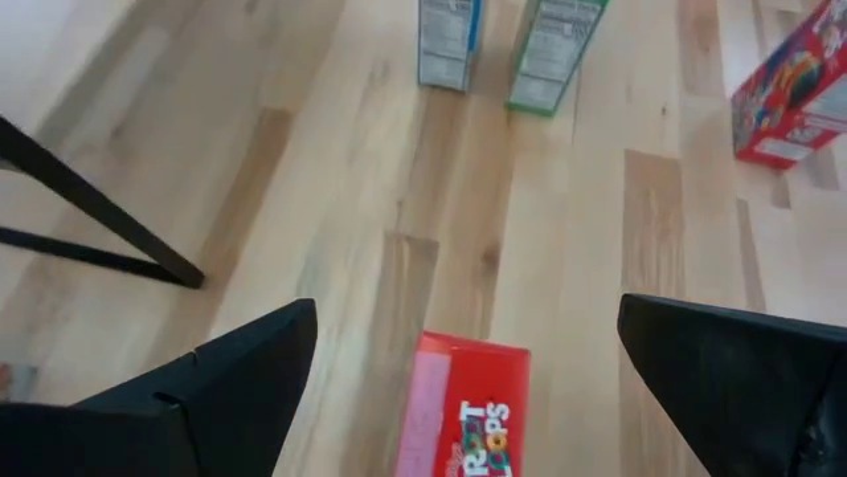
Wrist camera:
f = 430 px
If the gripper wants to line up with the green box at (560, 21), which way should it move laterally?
right
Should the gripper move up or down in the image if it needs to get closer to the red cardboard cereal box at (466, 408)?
down
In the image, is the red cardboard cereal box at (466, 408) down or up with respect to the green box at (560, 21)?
down
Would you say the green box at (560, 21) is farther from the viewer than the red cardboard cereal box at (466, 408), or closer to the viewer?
farther
